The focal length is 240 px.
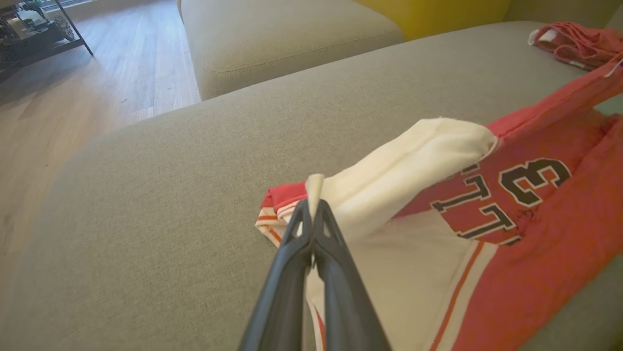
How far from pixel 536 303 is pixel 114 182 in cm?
42.4

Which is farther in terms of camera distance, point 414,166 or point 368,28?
point 368,28

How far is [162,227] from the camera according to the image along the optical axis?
0.23 metres

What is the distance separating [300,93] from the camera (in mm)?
357

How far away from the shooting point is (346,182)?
5.40 inches

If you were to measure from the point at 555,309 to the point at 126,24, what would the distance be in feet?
10.28

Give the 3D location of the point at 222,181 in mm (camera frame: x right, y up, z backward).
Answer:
(-96, 6, -254)

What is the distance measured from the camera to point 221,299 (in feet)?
0.60

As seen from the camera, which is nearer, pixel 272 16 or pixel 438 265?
pixel 438 265

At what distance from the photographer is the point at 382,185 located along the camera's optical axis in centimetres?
13.1

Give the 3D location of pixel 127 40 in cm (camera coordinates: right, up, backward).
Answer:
(-144.4, 114.7, -179.4)

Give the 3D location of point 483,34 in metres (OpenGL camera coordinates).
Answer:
(0.357, 0.317, -0.479)

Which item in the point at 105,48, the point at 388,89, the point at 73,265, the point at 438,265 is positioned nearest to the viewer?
the point at 438,265

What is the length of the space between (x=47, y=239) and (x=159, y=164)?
13.8 centimetres

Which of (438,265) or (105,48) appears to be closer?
(438,265)

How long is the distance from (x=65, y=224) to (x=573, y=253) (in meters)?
0.48

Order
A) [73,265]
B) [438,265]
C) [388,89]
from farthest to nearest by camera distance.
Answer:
[388,89], [73,265], [438,265]

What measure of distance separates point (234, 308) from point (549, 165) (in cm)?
32.4

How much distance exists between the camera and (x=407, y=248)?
0.649 ft

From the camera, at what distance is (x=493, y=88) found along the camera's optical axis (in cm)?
32.1

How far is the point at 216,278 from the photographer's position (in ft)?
0.63

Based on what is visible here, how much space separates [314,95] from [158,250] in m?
0.27

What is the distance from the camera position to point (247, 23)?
0.65m
